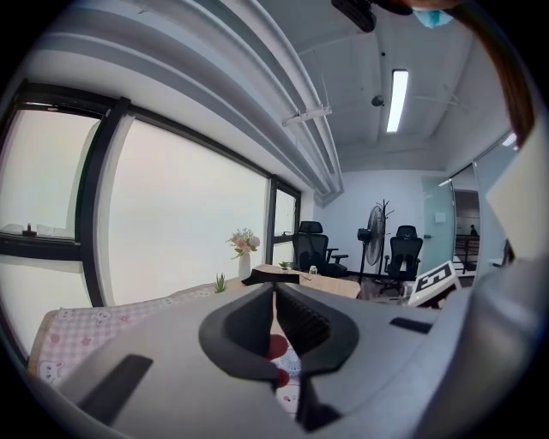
nearer the camera? the spot at pixel (286,246) or the spot at pixel (348,262)
[A] the spot at pixel (348,262) [B] the spot at pixel (286,246)
B
How far would I have to move to get from the spot at pixel (222,261) to the spot at pixel (286,246) in a straight line?
[A] 5.10m [B] 1.27m [C] 2.02m [D] 3.21m
B
Estimate how far from the lens the spot at pixel (329,173) is.
[A] 2.07m [B] 4.10m
A
For my depth test, please say which of the spot at pixel (222,261) and the spot at pixel (279,290) is the farther object.
[A] the spot at pixel (279,290) [B] the spot at pixel (222,261)
B
Which of the spot at pixel (392,182) or the spot at pixel (181,171) is the shorter distance from the camera?
[A] the spot at pixel (392,182) [B] the spot at pixel (181,171)
B
Measure the straight-line distance from the spot at pixel (348,262) to the spot at pixel (329,173).
[A] 1.37m [B] 2.08m [C] 3.15m [D] 4.76m
B
